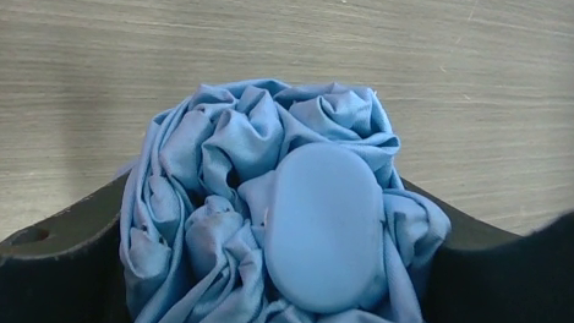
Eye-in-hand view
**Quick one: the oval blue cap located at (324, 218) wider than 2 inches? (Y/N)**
N

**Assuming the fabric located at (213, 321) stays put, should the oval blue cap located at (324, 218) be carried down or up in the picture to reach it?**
down

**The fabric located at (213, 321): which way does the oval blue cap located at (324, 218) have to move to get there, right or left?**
left

